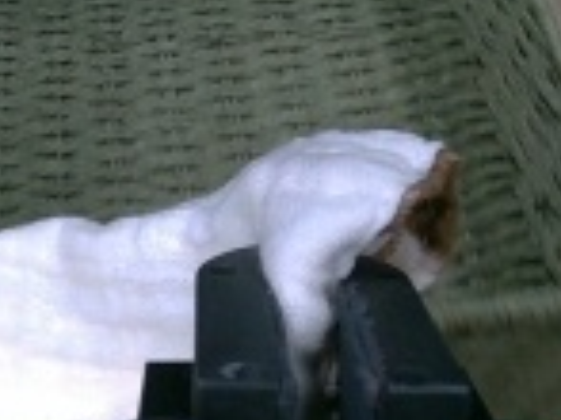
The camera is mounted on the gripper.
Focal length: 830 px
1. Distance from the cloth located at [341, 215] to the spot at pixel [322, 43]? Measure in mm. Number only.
297
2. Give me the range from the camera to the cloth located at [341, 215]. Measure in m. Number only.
0.104
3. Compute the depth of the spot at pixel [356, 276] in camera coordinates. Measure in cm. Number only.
9.8
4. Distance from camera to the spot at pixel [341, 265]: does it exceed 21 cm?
no
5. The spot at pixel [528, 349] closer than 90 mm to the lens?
no
